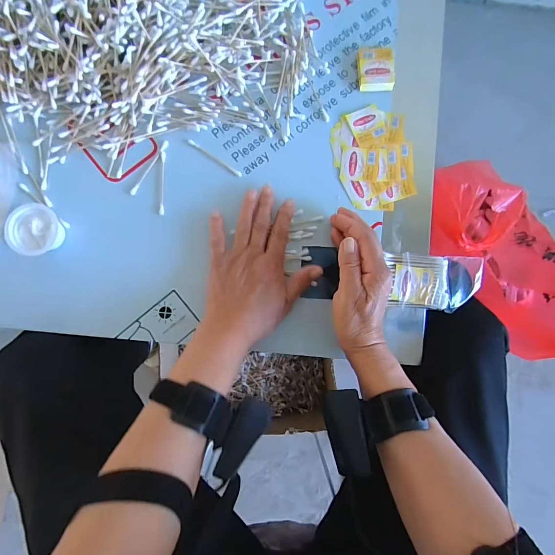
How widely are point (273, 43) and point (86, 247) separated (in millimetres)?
318

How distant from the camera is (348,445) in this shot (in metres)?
0.297

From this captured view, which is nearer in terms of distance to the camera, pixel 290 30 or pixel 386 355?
pixel 386 355

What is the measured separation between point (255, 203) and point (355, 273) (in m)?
0.136

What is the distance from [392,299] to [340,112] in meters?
0.228

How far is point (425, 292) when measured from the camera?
381 mm

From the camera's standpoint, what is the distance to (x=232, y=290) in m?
0.350

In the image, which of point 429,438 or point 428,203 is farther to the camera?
point 428,203

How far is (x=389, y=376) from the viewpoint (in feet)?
1.025

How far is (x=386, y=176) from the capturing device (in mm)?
400

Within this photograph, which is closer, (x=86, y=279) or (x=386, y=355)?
(x=386, y=355)

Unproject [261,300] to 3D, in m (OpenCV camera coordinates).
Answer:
(-0.017, 0.024, 0.347)

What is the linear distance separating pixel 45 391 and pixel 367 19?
1.837 ft

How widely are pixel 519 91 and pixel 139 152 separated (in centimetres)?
106.8

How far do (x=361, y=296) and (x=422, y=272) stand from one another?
108 mm

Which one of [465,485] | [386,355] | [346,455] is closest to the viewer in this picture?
[465,485]

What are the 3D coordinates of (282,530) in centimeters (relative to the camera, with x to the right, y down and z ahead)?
(0.6, 30.2, 40.7)

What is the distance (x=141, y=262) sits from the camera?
38.4 centimetres

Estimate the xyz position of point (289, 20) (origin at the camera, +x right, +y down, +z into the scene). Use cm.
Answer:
(1.5, -30.3, 40.2)

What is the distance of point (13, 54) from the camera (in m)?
0.363

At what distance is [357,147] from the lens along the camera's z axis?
39.9 centimetres

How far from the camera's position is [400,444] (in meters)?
0.286

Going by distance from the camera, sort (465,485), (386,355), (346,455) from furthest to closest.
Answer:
(386,355) → (346,455) → (465,485)
